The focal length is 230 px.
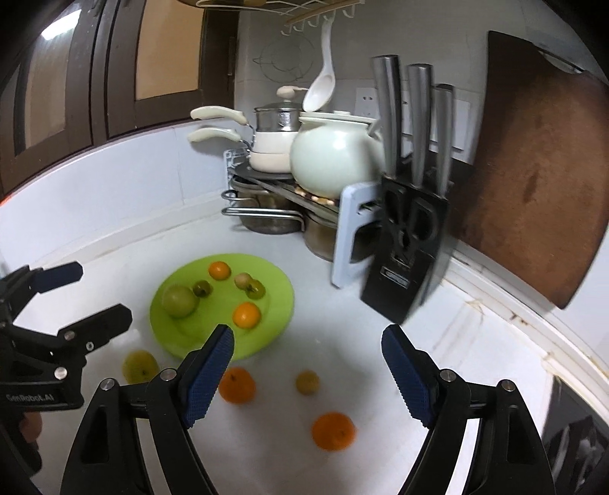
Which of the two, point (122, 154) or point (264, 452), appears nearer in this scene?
point (264, 452)

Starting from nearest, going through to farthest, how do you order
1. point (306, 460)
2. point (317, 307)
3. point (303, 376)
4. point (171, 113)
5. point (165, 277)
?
point (306, 460) < point (303, 376) < point (317, 307) < point (165, 277) < point (171, 113)

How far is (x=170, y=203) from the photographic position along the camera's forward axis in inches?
19.88

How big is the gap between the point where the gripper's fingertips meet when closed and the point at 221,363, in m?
0.055

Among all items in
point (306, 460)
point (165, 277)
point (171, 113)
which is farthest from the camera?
point (171, 113)

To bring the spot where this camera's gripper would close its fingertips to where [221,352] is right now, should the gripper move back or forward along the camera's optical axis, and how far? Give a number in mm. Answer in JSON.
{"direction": "back", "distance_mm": 35}

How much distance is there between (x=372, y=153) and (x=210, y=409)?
375mm

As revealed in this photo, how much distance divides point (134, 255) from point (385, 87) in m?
0.548

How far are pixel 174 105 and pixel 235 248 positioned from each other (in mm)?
417

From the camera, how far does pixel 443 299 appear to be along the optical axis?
0.366 metres

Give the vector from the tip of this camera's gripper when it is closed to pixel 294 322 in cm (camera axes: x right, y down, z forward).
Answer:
(-2.0, 4.8, 18.9)

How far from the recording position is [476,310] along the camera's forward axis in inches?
13.44

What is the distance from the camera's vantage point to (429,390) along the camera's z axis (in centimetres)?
6.5

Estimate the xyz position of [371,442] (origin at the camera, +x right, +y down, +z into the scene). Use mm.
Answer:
(66, 187, 184)

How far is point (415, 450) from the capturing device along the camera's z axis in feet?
0.556

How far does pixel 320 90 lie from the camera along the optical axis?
0.358m

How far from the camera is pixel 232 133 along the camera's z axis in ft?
1.435

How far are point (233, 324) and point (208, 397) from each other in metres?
0.236

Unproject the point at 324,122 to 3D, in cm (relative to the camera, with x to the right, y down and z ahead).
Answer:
(2.1, -18.5, 27.2)

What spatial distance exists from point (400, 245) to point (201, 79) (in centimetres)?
62.2

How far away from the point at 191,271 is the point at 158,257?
0.126 metres

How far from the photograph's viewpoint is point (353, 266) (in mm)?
369

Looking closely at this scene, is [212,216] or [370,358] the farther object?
[212,216]

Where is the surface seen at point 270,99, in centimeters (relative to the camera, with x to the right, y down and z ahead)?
(-9.3, -40.6, 48.0)

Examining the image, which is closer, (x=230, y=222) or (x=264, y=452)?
(x=264, y=452)

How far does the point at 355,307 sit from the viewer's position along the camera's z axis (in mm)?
347

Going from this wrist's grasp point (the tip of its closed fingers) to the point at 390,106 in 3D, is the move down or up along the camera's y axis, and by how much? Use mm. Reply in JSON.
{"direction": "up", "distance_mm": 183}
